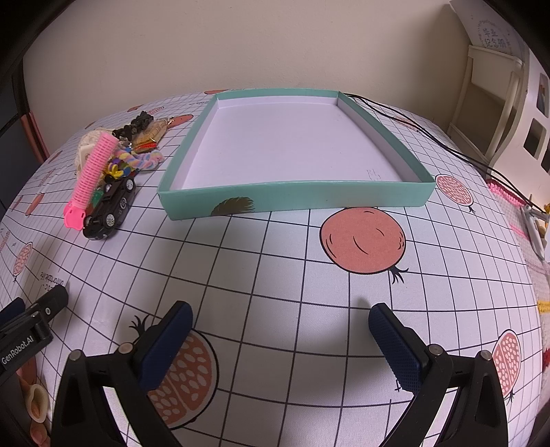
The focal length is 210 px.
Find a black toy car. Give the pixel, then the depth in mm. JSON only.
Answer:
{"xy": [110, 208], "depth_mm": 135}

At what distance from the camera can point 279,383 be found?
91mm

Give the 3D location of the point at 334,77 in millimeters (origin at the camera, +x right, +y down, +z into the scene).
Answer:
(142, -421, 402)

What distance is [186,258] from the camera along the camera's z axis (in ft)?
0.45

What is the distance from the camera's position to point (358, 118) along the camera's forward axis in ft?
0.88

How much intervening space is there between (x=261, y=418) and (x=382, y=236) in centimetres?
14.5

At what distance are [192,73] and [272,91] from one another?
1.108 ft

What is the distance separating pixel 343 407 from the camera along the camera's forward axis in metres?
0.08

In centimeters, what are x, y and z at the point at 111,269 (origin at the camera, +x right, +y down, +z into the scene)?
(-13.2, 2.1, 12.8)

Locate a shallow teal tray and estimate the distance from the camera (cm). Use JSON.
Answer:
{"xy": [292, 198], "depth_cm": 15.1}

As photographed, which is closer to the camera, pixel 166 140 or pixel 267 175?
pixel 267 175

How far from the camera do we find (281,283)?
12.6 centimetres

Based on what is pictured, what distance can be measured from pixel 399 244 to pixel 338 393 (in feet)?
0.37

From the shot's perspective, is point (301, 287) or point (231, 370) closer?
point (231, 370)

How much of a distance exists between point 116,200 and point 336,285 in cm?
18.8

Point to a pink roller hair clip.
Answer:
(91, 179)

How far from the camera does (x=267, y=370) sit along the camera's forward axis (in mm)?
95

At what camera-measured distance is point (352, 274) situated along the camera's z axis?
0.13 m

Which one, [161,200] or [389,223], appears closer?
[161,200]

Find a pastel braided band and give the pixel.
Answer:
[143, 159]

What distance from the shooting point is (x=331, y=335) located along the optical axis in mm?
107
